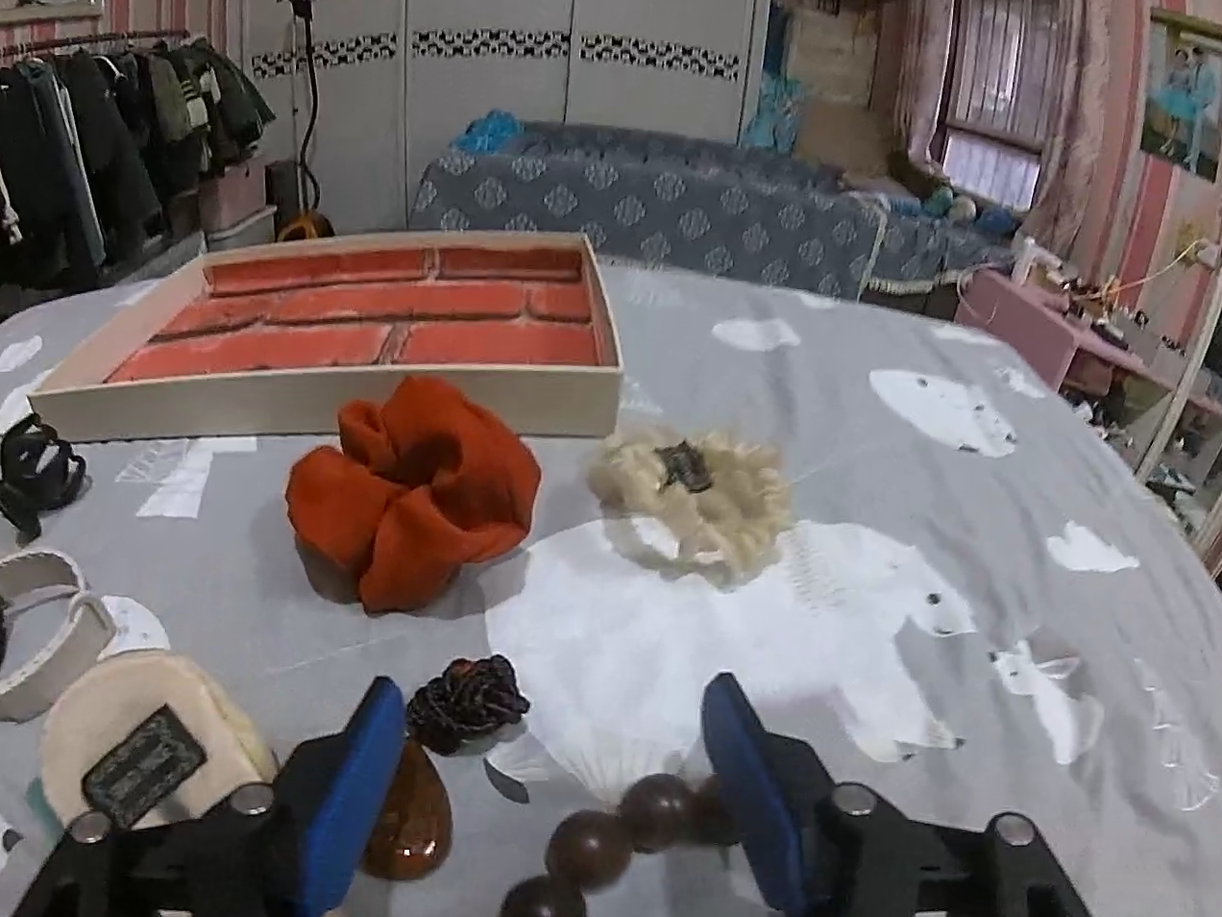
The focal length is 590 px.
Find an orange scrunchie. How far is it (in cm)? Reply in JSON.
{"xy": [415, 493], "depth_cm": 17.3}
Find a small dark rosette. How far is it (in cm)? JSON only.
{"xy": [468, 705], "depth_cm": 14.7}
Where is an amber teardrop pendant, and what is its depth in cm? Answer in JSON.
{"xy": [410, 815], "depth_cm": 12.8}
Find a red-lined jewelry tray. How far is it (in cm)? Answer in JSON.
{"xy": [325, 347], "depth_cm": 33.0}
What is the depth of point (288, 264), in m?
0.421
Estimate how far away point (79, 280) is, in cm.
123.7
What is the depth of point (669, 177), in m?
1.317
